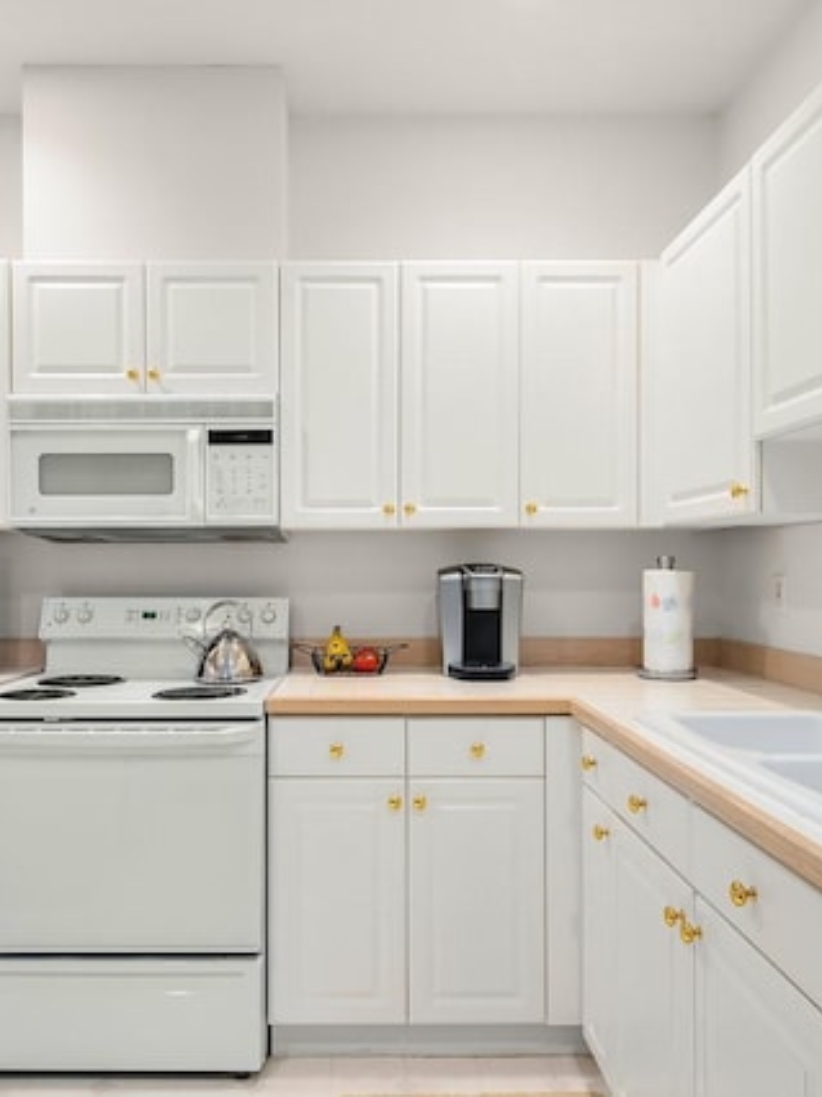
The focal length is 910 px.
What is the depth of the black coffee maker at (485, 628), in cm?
271.5
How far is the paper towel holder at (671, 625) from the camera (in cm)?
273.4
